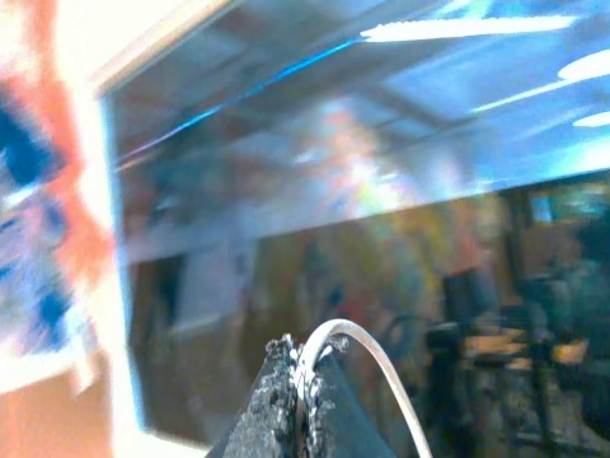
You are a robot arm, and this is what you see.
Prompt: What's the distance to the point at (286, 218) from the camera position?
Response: Approx. 83.0 cm.

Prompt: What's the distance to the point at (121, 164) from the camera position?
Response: Approx. 105.7 cm.

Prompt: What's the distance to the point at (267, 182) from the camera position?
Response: Approx. 85.5 cm.

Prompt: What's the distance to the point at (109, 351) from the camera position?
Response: Approx. 99.4 cm.

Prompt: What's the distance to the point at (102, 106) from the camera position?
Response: Approx. 104.5 cm.

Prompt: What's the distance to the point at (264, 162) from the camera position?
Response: Approx. 86.0 cm.

